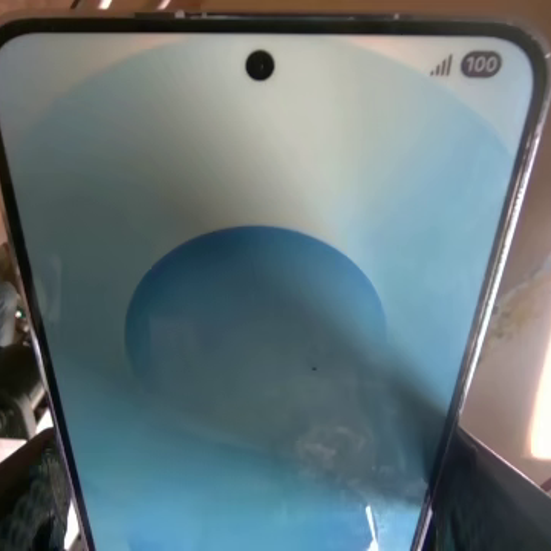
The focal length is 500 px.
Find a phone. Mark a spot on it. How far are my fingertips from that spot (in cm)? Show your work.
Where the fingertips would meet: at (245, 452), depth ≈ 9.5 cm
Phone: at (260, 167), depth ≈ 6.6 cm
Forward = object depth - fingertip depth = 6.6 - 9.5 = -2.9 cm
Right of the fingertips ≈ 0.2 cm
Down from the fingertips ≈ -4.8 cm
Distance = sqrt(forward^2 + right^2 + down^2) = sqrt((-2.9)^2 + 0.2^2 + (-4.8)^2) = 5.6 cm
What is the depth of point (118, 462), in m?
0.087
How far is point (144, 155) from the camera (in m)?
0.065
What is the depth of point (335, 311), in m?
0.075
